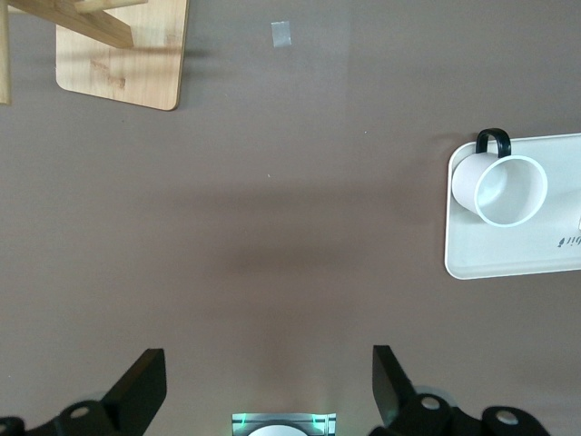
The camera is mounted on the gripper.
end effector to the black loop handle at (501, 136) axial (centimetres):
30
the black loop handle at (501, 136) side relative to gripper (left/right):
right
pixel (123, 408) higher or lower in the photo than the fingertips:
lower
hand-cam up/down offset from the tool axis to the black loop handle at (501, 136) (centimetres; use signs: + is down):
-15
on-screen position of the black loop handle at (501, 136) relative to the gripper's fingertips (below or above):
above
